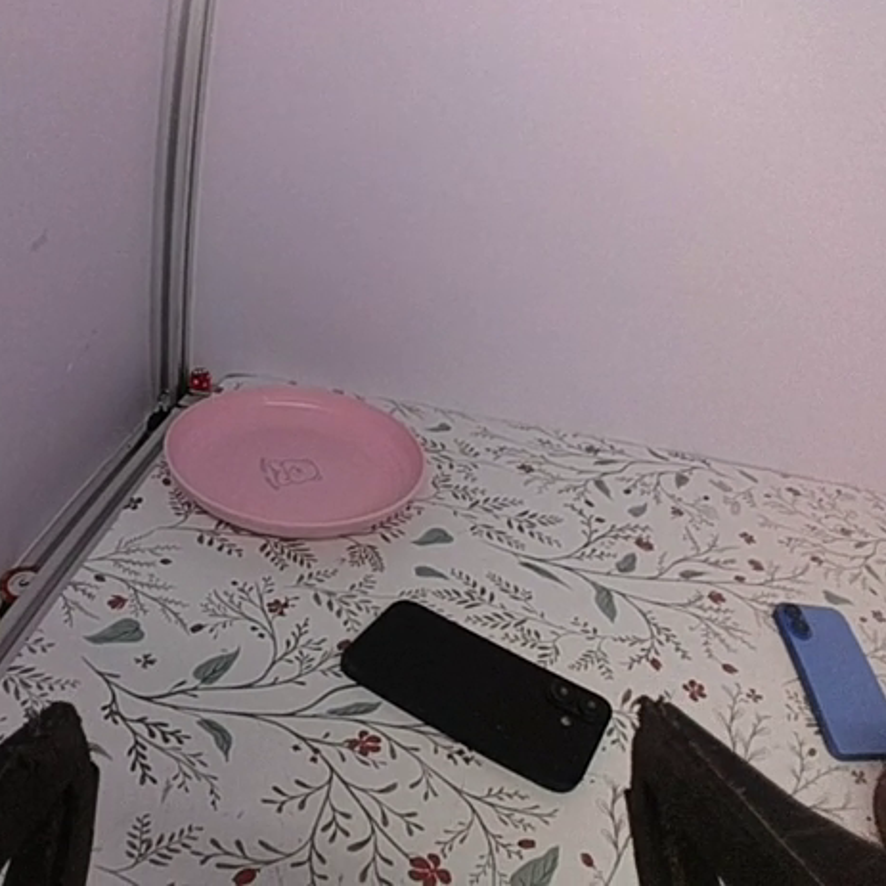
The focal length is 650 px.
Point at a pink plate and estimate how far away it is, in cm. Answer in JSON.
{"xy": [293, 458], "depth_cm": 51.8}
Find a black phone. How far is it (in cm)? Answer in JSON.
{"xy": [479, 691], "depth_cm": 33.1}
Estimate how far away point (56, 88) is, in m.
0.367
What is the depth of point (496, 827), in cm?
26.1
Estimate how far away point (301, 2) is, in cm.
49.0
